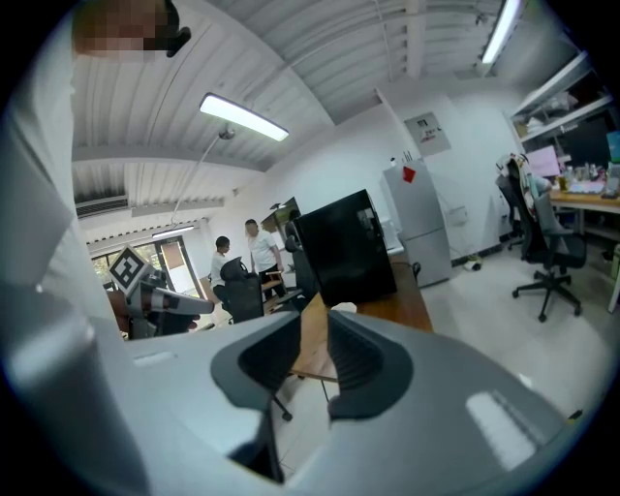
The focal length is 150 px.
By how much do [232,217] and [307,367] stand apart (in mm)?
4214

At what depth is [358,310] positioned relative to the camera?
1.961ft

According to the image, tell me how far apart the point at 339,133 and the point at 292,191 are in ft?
4.425

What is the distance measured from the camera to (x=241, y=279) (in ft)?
3.247

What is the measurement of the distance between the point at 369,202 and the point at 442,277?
1725mm

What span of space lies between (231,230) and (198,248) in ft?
5.227

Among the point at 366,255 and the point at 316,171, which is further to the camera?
the point at 316,171

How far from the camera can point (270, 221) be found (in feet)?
9.148

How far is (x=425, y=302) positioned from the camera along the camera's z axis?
1.273m

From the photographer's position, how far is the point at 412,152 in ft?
5.157

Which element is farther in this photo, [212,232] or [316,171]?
[212,232]

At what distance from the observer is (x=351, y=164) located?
2104mm

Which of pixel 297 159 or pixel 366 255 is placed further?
pixel 297 159

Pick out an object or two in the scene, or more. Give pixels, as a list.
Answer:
- cup (341, 309)

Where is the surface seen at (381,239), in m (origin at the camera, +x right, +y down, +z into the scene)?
(0.277, -0.014, 0.551)

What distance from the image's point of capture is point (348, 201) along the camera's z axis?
57.3 centimetres

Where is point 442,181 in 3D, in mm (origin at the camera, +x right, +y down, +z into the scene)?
(1685, -800, 1428)

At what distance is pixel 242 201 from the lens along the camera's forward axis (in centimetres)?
343.8
